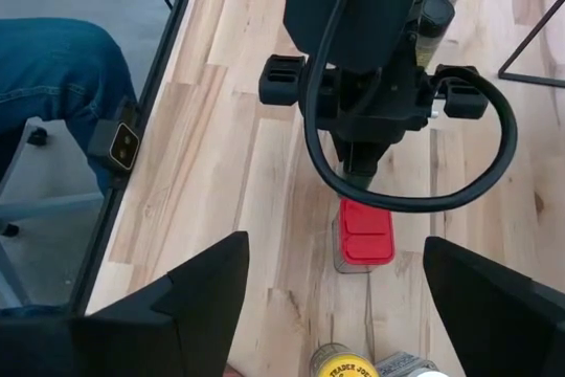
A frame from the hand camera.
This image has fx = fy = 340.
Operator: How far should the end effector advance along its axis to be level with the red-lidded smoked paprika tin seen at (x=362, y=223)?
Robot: 18.6 centimeters
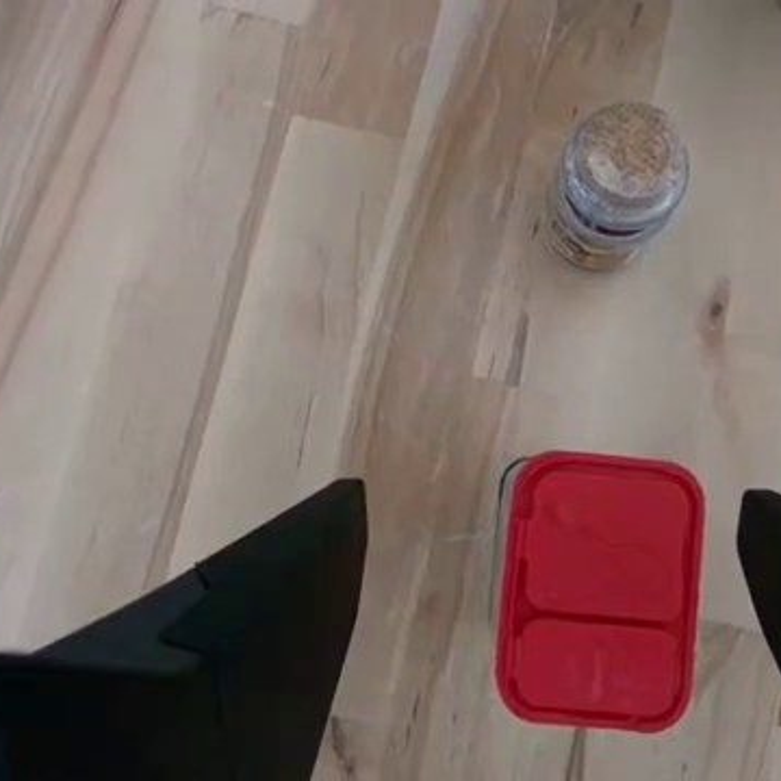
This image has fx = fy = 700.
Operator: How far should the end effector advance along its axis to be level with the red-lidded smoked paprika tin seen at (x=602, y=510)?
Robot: 5.5 centimeters
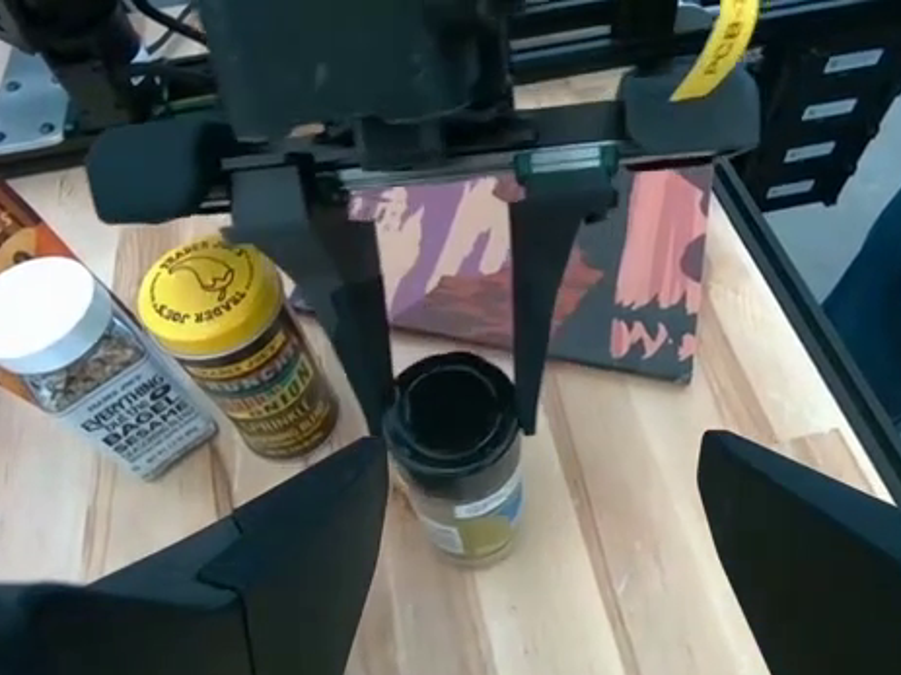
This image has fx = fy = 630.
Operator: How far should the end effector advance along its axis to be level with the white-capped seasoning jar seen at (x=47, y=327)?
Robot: 11.1 centimeters
